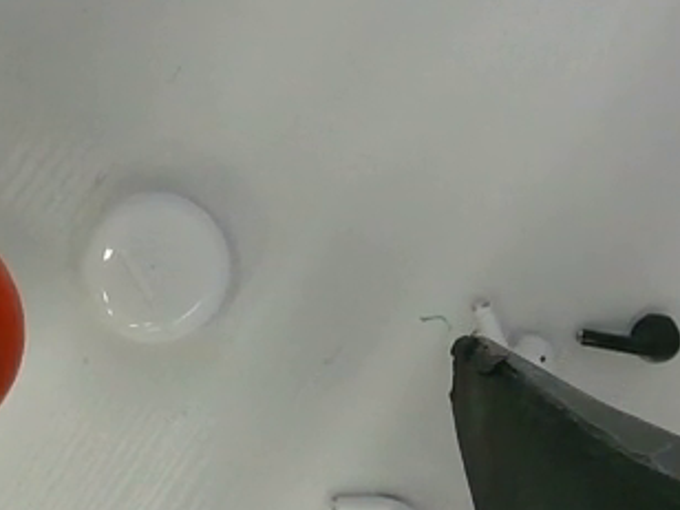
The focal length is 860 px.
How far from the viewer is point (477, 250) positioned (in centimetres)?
30.6

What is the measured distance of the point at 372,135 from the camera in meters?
0.30

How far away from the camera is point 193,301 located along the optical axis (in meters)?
0.27

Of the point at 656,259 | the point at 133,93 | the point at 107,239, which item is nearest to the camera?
the point at 107,239

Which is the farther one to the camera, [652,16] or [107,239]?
[652,16]

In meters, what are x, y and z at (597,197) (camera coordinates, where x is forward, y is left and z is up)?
(0.313, -0.088, 0.020)

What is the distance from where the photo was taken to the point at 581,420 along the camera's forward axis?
10.8cm

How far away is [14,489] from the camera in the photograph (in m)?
0.28

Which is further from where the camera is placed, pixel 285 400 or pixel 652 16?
pixel 652 16

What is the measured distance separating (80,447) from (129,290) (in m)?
0.06

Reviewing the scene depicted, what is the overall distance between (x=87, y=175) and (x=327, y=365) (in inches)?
4.12

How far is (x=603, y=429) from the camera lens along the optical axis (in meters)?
0.10

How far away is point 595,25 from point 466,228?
85 mm

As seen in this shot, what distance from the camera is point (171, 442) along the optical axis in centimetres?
28.7

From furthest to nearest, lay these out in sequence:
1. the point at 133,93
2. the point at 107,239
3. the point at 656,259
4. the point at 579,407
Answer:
1. the point at 656,259
2. the point at 133,93
3. the point at 107,239
4. the point at 579,407

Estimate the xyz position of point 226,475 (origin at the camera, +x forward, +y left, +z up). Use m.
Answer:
(0.289, 0.039, -0.075)

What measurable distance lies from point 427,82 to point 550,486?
214 millimetres

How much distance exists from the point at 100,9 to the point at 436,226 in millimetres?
138

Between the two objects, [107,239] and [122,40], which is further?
[122,40]

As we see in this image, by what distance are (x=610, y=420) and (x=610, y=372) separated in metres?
0.21

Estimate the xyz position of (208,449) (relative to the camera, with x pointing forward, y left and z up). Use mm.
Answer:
(288, 45, -66)

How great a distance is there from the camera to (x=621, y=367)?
1.023 ft

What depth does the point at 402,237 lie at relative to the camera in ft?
0.99
